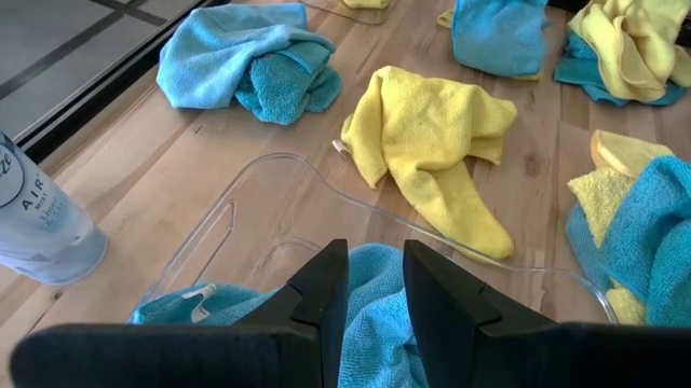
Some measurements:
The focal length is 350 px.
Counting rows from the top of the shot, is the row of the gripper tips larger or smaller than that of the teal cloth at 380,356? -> Smaller.
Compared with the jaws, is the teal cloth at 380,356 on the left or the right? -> Right.
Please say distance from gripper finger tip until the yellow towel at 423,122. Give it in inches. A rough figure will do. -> 12 inches.
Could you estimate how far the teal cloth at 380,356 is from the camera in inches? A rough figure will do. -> 9 inches.
